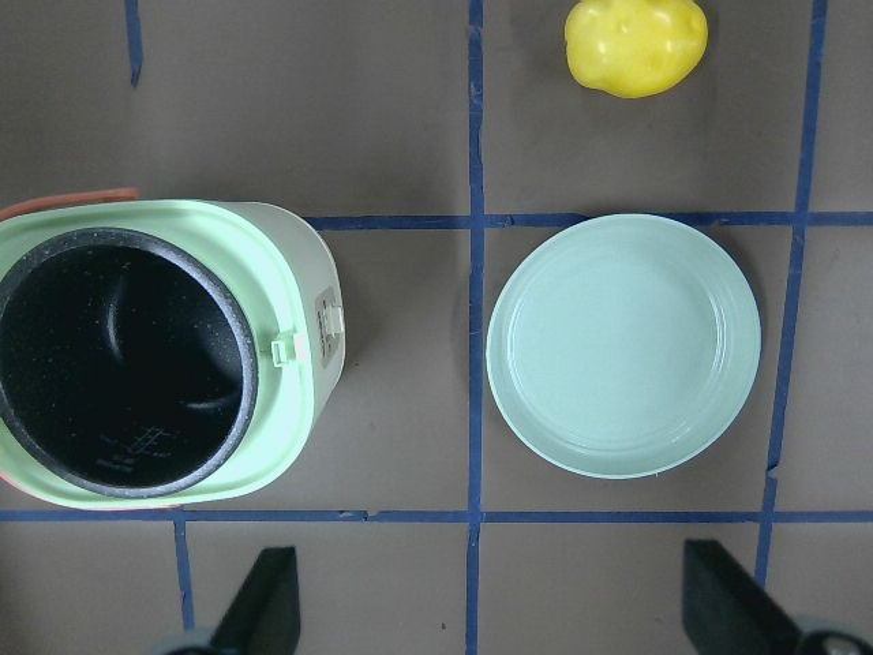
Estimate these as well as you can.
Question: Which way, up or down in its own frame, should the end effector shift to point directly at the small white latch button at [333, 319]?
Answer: up

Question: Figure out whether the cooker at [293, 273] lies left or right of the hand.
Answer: left

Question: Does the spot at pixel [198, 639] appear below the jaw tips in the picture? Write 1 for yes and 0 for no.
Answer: 1

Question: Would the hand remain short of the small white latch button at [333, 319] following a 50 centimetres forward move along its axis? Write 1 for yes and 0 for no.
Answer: 0

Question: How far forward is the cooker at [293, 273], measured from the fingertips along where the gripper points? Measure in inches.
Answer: 6.7

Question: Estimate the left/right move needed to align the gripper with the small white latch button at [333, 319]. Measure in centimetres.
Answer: 8.0 to the left

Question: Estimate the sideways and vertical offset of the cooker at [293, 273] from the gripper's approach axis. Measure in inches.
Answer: 3.4 to the left; 2.8 up

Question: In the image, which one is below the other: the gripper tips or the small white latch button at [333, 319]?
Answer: the gripper tips

